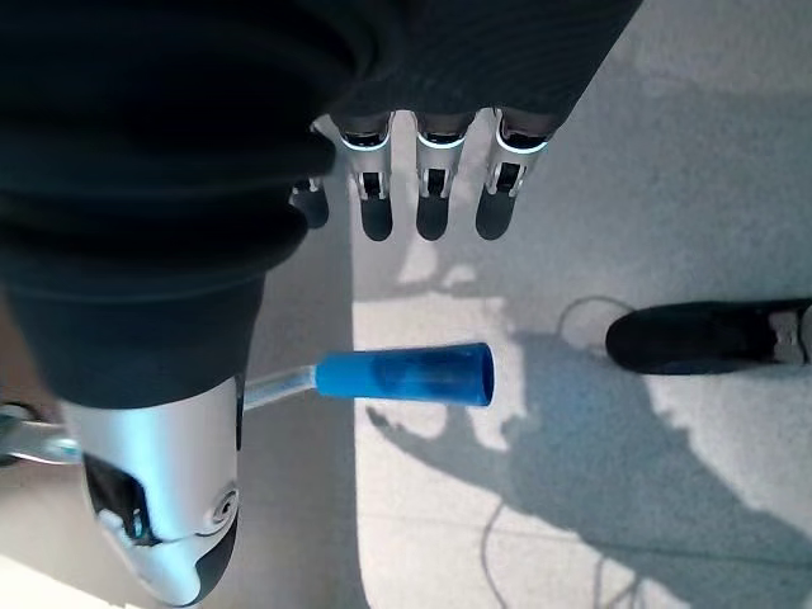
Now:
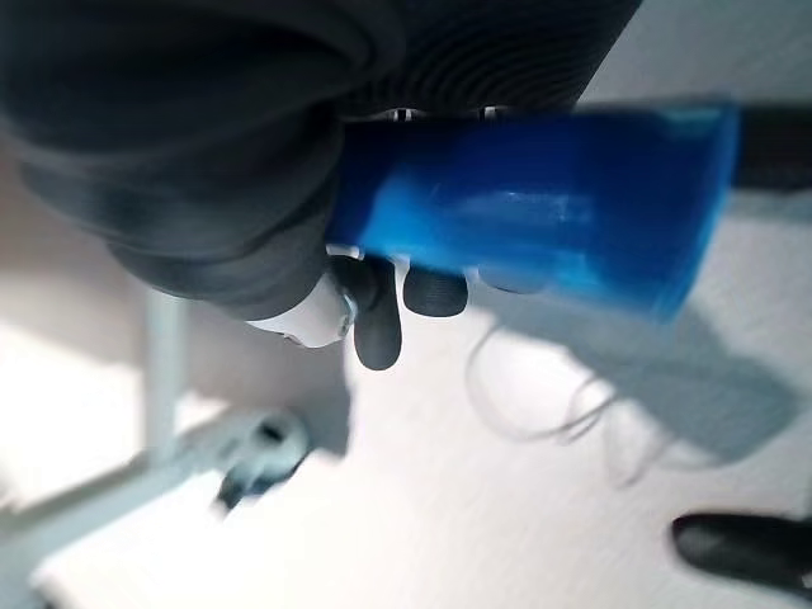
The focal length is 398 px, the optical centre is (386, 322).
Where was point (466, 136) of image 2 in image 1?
moved
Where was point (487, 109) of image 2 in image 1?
moved
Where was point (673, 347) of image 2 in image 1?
[671, 543]
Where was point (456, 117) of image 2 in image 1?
moved
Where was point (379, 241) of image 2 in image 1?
moved
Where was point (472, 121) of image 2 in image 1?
moved
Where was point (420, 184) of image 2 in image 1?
moved
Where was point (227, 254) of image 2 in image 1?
on the gripper
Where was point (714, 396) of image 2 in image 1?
[729, 589]
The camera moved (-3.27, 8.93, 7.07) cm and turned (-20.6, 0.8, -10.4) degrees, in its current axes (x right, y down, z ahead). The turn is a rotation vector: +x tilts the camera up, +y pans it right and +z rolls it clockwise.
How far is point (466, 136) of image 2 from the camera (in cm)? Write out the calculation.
Match in image 1: it moved, so can't triangulate
Estimated depth ≈ 7.8 cm
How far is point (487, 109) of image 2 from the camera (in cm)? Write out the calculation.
Match in image 1: it moved, so can't triangulate
Estimated depth ≈ 8.1 cm
